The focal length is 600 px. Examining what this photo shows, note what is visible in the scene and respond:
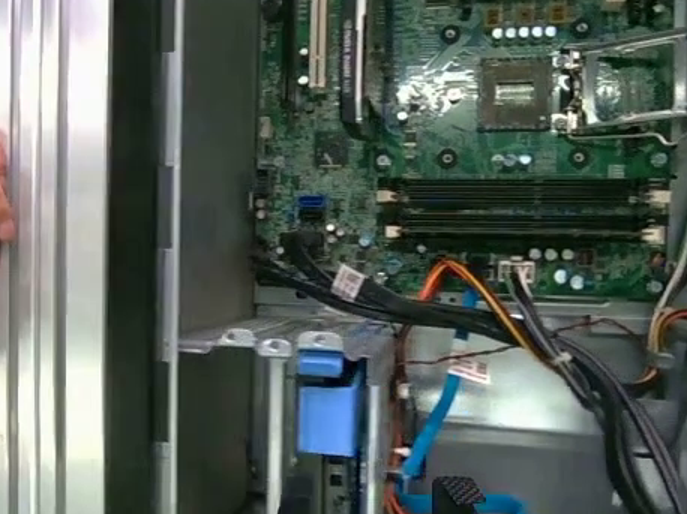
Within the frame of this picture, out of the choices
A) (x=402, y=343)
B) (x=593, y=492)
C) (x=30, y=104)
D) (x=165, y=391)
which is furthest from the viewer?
(x=30, y=104)

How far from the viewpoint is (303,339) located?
0.232 meters

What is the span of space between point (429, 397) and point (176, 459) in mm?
190

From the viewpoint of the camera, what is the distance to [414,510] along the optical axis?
0.911 feet

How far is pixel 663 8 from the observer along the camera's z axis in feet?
1.091

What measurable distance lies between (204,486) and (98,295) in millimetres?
183

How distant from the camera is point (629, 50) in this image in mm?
340

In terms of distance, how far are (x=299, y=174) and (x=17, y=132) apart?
23.1cm

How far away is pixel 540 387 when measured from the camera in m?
0.369

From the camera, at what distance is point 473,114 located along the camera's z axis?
1.186ft

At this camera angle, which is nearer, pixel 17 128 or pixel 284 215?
pixel 284 215

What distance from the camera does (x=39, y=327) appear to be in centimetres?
44.2

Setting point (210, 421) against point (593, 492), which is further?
point (593, 492)

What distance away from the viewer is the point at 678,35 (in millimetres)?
321

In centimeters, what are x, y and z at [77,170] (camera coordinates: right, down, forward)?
(-19.5, -6.3, 43.3)

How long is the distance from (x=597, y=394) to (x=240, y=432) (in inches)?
8.34

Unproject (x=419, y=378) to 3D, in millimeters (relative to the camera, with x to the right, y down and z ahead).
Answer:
(49, 78, 380)

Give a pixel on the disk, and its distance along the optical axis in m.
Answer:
[329, 409], 0.231 m
